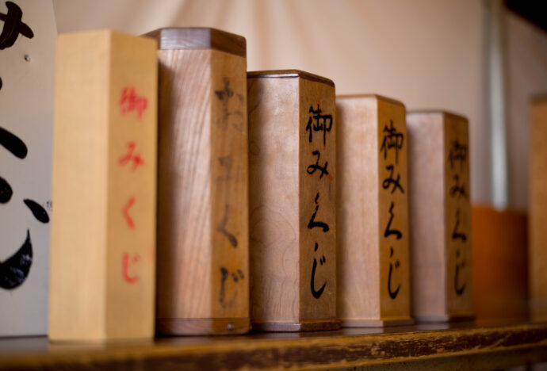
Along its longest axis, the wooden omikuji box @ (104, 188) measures 29.0 cm.
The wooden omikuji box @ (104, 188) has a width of 9.4 cm.
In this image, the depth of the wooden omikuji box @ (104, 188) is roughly 89.5 cm.
